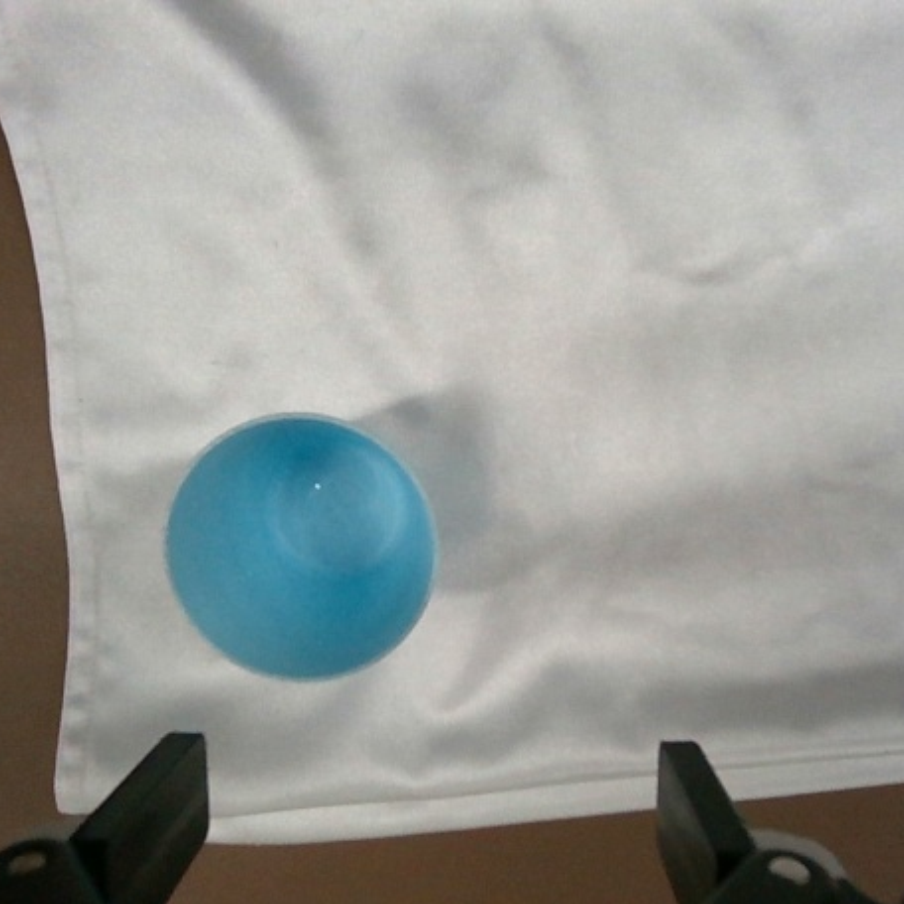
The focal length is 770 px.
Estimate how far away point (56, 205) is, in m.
0.28
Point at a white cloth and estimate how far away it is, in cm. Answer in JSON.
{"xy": [710, 296], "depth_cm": 29.4}
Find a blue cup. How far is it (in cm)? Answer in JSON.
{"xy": [252, 510], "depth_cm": 22.6}
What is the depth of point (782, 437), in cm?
30.1
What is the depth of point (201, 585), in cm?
21.7
